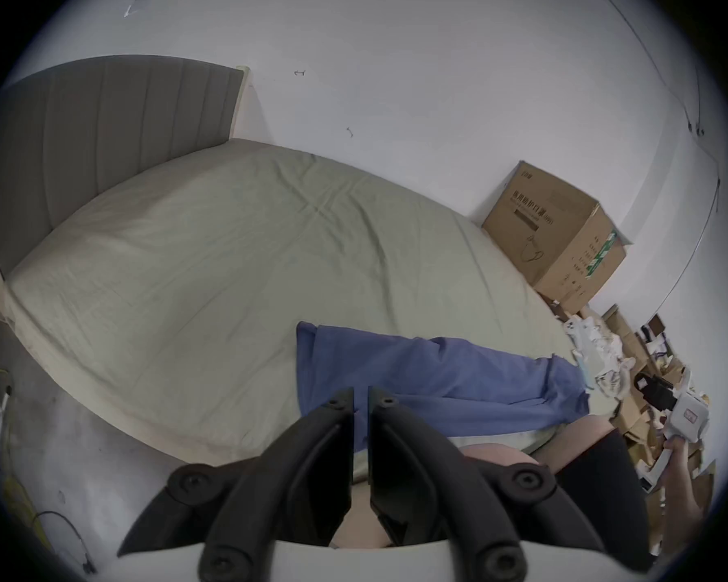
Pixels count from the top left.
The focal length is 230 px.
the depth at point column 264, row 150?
81.5 centimetres

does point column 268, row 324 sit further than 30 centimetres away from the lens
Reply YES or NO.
NO

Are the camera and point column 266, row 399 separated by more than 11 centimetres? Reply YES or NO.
YES

